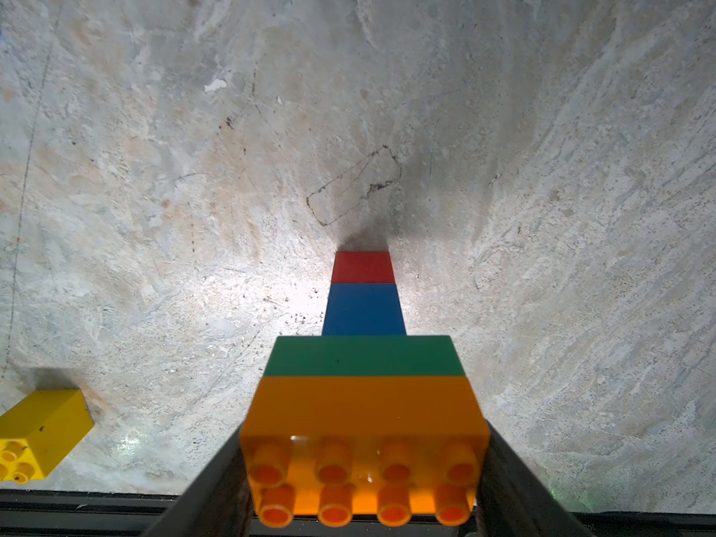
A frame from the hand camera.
does the gripper need to shift left to line up with the green oblong brick @ x=301, y=355

Yes.

State the up/down offset of the green oblong brick @ x=301, y=355 from the gripper's pointing line in the tool frame. No need to be exact. Tell me briefly.

Should be 2 centimeters up.

